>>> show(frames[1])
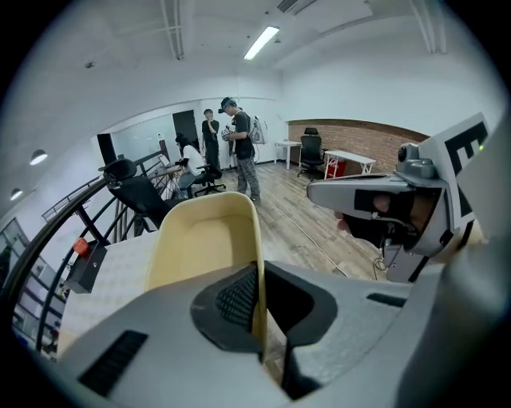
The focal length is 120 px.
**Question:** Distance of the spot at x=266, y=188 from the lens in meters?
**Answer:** 2.46

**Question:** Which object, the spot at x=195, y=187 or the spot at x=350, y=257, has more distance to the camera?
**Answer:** spot at x=195, y=187

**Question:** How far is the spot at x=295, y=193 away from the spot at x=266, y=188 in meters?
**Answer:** 0.58

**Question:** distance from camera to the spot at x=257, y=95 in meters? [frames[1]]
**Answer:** 2.93

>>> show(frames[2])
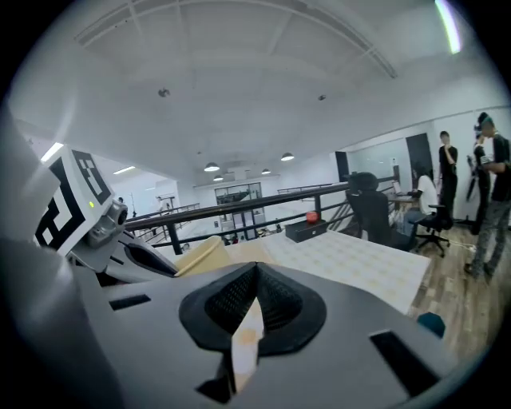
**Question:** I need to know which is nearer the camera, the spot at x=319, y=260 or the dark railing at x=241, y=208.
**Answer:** spot at x=319, y=260

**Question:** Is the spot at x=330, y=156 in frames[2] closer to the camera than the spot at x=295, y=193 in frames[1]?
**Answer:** No.

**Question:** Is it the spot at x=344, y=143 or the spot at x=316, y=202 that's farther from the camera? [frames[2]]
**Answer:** spot at x=344, y=143

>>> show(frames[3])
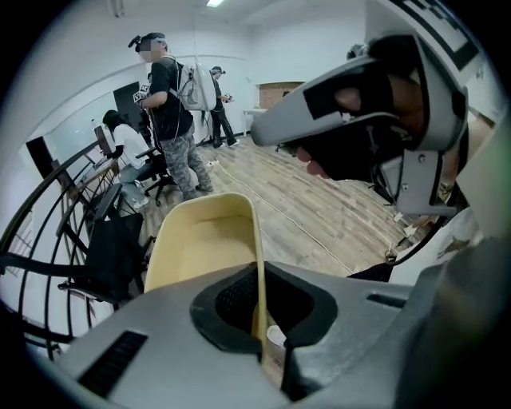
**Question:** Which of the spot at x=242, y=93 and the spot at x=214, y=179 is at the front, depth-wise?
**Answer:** spot at x=214, y=179

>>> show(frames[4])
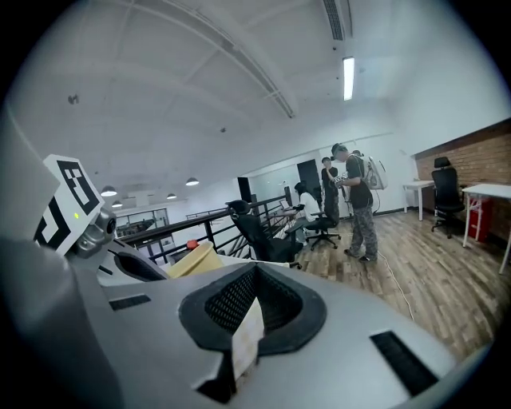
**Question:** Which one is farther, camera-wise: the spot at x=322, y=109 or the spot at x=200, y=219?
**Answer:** spot at x=322, y=109

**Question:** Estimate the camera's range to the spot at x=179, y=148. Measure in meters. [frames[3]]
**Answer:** 0.83

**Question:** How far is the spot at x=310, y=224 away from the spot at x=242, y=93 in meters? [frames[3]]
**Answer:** 3.40

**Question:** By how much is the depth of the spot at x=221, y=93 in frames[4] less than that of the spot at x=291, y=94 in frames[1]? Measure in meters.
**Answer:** 0.60

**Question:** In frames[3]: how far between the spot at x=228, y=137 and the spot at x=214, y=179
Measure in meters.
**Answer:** 1.47

